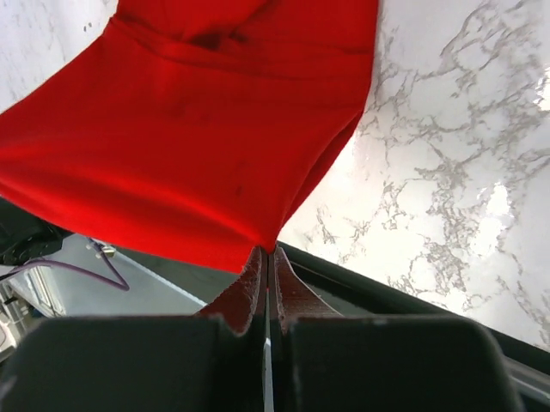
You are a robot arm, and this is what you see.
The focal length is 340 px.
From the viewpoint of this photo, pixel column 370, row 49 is 22.4 cm away.
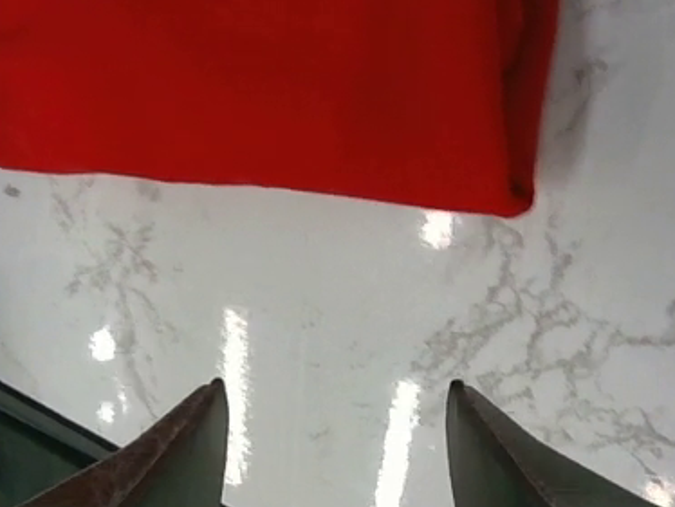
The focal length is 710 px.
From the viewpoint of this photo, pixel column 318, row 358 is 28.7 cm away.
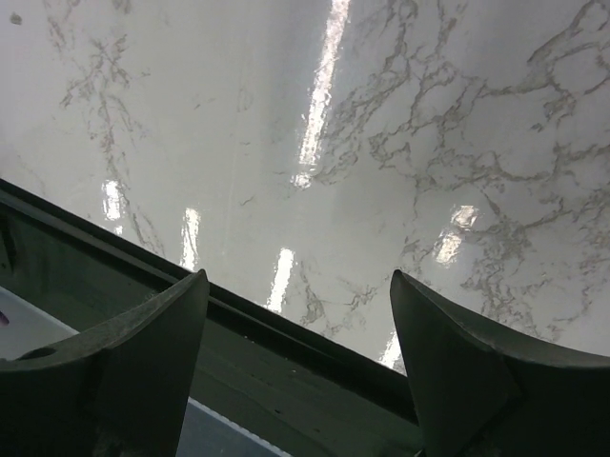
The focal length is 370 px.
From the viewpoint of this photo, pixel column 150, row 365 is 9.3 cm away.
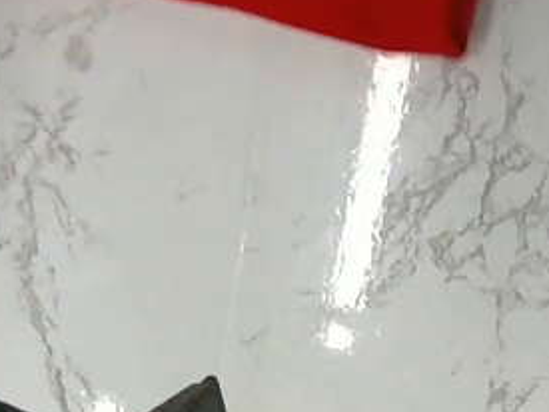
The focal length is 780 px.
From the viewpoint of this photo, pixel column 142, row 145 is 32.1 cm away.
